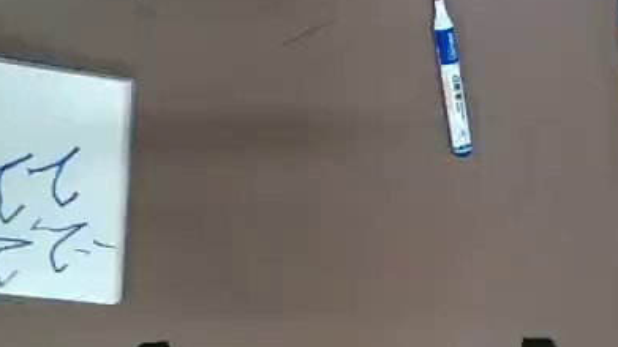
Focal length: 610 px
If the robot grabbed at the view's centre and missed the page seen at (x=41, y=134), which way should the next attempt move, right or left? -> left
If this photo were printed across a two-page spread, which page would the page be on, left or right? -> left
